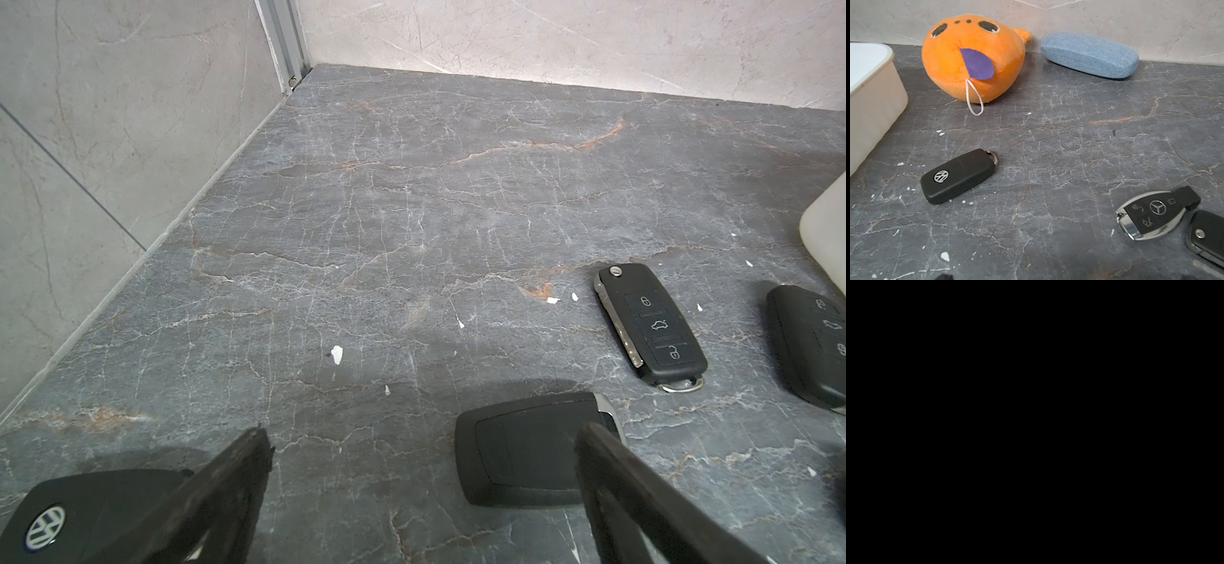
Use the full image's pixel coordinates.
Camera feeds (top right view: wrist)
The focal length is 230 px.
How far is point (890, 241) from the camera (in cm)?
18.7
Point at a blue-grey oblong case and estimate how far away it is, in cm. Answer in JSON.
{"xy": [1089, 54], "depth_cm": 32.4}
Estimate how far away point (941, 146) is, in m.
0.257
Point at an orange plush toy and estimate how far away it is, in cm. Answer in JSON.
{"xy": [970, 58], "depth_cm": 23.6}
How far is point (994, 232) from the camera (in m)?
0.190
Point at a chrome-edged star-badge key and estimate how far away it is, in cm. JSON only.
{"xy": [1154, 215], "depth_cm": 18.1}
